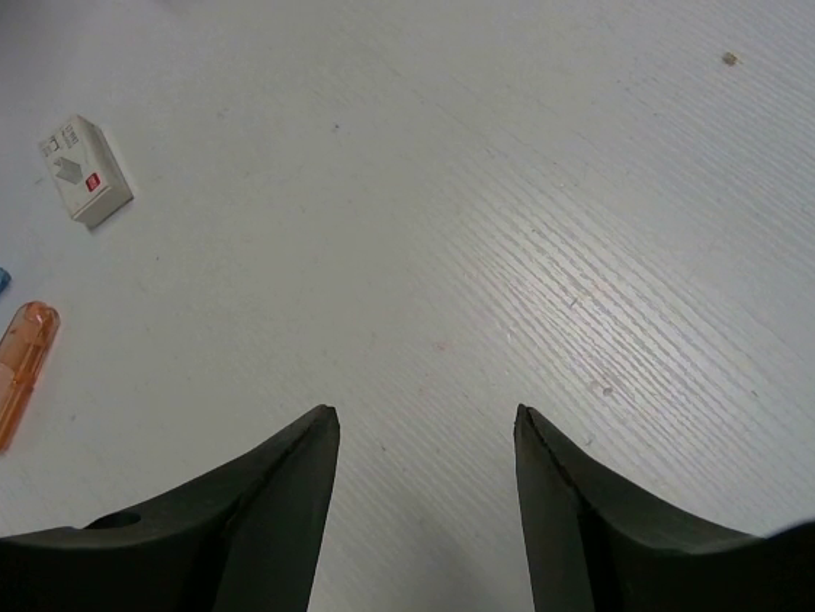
Give your best guess for how wide the white eraser block @ 92,185 is. -> 3.4 cm
Looking at this photo, what's the depth of the orange marker @ 15,367? -> 30.4 cm
Estimate how far the orange marker @ 15,367 lies from the white eraser block @ 92,185 in the physical scene. -> 10.7 cm
How long is the white eraser block @ 92,185 in reality? -> 5.7 cm
Could you estimate how far the white eraser block @ 92,185 is from the camera? -> 30.3 cm
